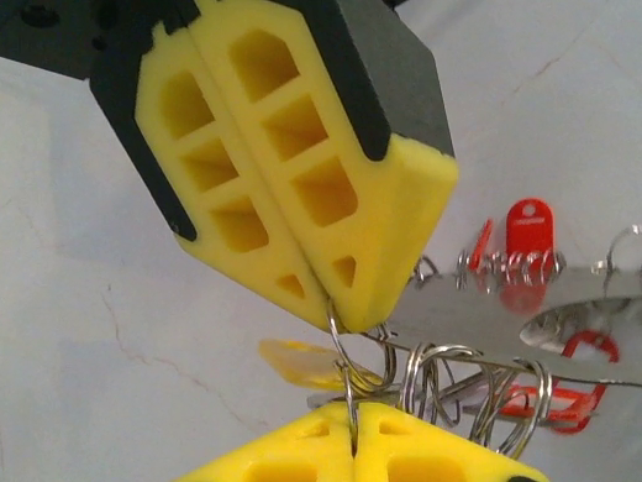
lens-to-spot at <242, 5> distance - 8 cm
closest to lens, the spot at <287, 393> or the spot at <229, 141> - The spot at <229, 141>
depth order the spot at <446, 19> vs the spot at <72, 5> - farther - The spot at <446, 19>
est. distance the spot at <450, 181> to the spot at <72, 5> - 8 cm
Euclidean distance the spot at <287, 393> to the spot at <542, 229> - 17 cm
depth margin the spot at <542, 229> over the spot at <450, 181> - 14 cm
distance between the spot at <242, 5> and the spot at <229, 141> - 2 cm
